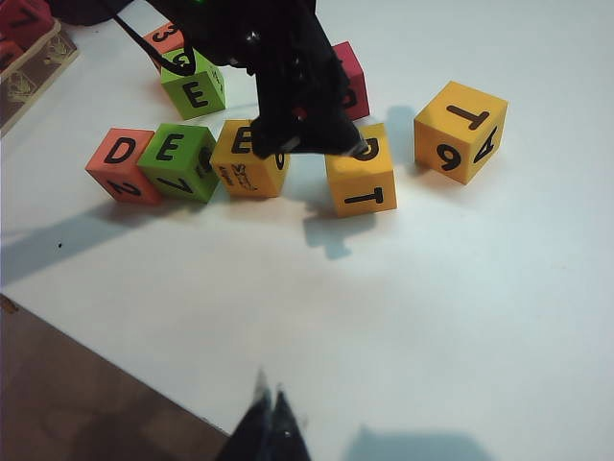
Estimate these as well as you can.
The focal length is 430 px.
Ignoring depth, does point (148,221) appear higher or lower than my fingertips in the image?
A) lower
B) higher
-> B) higher
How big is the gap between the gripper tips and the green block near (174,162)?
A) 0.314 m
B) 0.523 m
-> A) 0.314 m
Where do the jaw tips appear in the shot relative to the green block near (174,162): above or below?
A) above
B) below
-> B) below
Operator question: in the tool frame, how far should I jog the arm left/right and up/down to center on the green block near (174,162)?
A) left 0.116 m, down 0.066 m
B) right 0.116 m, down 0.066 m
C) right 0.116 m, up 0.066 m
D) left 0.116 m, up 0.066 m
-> A) left 0.116 m, down 0.066 m
